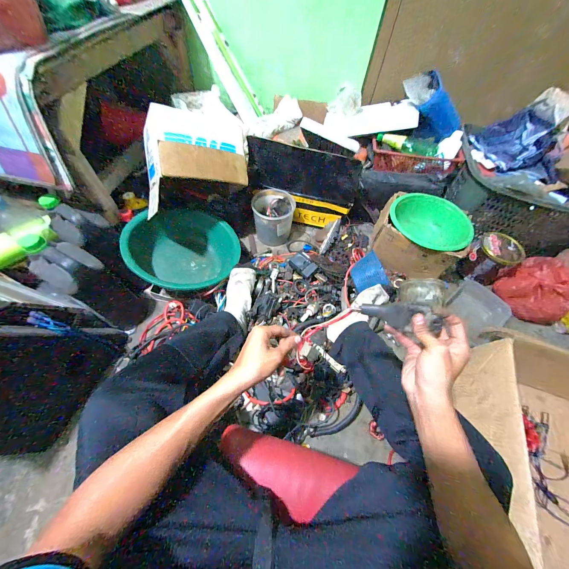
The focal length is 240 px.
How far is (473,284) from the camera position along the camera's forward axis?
3.055ft

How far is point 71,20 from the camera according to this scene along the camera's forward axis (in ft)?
1.792

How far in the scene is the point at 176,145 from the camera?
0.662 meters

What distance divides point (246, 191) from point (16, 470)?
3.436 ft

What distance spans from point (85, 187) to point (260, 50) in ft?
2.557

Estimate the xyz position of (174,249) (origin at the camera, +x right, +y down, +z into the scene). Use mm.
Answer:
(-396, -127, 870)

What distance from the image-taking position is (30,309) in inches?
21.99

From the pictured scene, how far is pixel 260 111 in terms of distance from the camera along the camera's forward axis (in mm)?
1001

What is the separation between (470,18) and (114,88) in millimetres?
1144

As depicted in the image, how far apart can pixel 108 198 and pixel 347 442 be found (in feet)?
3.294

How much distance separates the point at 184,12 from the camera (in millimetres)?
809

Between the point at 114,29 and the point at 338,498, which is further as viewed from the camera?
the point at 114,29

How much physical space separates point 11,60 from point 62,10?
0.627 feet

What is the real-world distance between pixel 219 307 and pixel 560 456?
1.049 meters

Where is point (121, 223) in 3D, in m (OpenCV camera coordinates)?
(-0.518, -0.193, 0.768)

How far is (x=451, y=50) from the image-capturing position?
852 millimetres

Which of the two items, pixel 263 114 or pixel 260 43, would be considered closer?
pixel 260 43

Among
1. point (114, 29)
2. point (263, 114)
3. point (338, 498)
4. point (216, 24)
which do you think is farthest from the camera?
point (263, 114)

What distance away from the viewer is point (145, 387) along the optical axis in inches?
29.08

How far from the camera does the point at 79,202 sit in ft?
2.112

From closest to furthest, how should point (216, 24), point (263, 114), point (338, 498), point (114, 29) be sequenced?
point (338, 498)
point (114, 29)
point (216, 24)
point (263, 114)

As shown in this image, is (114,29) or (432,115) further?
(432,115)

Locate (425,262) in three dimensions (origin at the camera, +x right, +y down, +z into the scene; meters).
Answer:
(0.497, -0.077, 0.849)
